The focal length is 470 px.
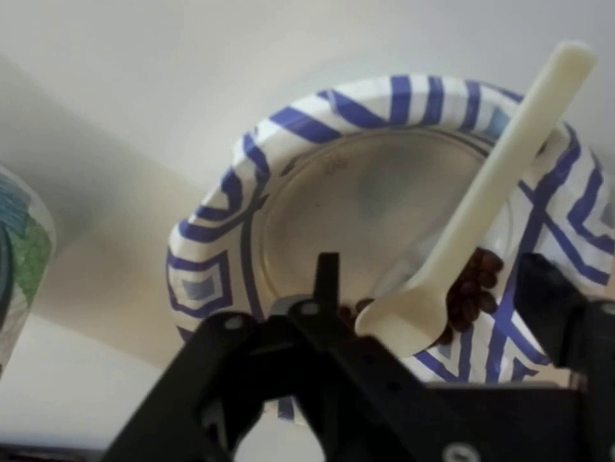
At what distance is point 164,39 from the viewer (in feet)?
0.474

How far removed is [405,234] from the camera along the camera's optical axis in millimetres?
188

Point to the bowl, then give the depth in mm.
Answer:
[204,285], 152 mm

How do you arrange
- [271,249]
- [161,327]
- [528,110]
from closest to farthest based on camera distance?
[528,110] < [271,249] < [161,327]

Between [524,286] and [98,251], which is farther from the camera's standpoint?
[98,251]

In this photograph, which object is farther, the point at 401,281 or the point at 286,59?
the point at 401,281

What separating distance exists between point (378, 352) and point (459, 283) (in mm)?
112

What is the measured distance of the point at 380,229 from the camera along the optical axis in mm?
186

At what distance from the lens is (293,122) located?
122 millimetres

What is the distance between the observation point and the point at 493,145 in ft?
0.444

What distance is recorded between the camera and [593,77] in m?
0.153

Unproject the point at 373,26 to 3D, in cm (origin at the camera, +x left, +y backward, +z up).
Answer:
(-2.0, -14.3, 6.3)

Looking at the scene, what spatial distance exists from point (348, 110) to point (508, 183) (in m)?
0.051

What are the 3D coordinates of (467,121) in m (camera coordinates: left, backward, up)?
(-0.042, -0.122, 0.029)

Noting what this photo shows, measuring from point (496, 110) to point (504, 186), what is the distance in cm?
2.3

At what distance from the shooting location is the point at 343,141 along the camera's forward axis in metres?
0.164

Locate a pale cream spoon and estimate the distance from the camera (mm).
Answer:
(482, 192), 134 mm

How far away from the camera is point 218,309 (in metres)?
0.161

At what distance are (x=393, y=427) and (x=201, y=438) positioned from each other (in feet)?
0.109
